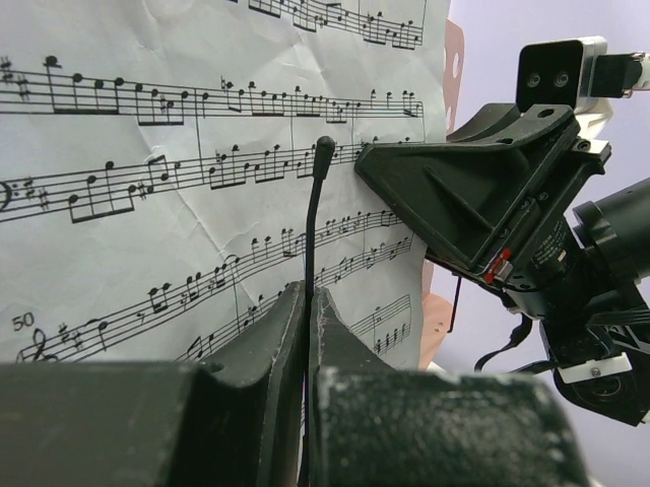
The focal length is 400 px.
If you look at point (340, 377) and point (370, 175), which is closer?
point (340, 377)

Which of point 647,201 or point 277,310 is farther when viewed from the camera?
point 647,201

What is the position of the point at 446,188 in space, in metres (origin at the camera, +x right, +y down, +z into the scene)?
(0.061, -0.030, 0.196)

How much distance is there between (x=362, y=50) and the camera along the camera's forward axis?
0.586ft

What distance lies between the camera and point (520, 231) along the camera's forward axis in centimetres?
20.8

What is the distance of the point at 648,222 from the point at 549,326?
0.091m

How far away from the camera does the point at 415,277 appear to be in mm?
238

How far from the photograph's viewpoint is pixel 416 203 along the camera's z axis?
0.637 ft

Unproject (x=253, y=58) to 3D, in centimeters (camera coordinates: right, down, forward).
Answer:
(-2.6, -7.0, 14.7)

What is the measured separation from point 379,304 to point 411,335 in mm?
42

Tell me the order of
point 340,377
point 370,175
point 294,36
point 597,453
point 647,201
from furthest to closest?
1. point 597,453
2. point 647,201
3. point 370,175
4. point 294,36
5. point 340,377

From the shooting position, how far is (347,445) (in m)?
0.030

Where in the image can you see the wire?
(316, 203)

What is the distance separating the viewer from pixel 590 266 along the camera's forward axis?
0.266 metres

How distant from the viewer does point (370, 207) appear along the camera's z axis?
197 mm

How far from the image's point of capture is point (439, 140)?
21.1 centimetres

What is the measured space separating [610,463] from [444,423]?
0.958 m
